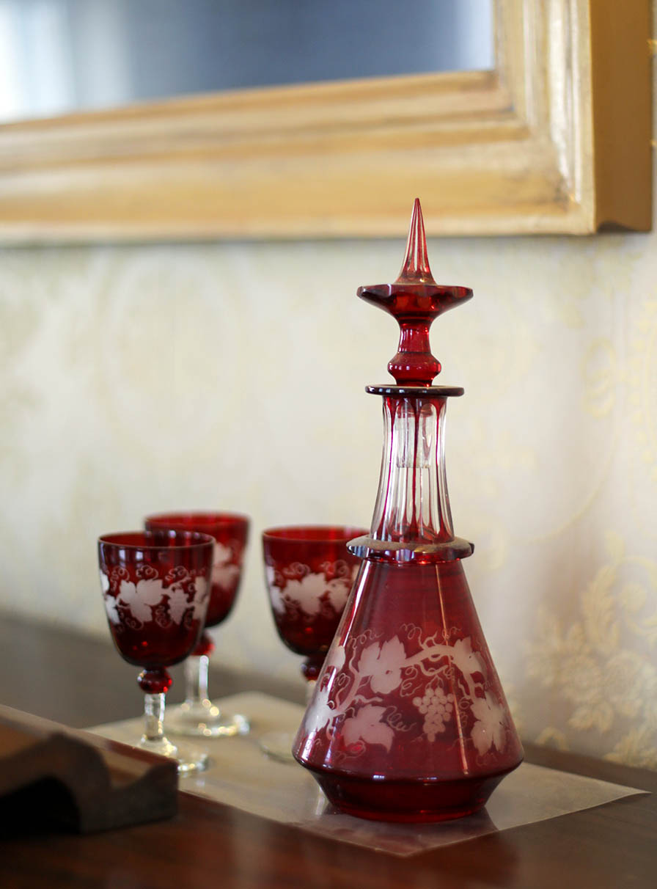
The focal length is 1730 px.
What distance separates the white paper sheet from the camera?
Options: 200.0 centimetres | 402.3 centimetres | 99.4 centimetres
99.4 centimetres
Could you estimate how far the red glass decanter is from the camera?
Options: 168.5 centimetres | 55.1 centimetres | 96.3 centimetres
96.3 centimetres
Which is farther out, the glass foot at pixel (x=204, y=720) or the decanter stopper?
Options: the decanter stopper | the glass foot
the glass foot
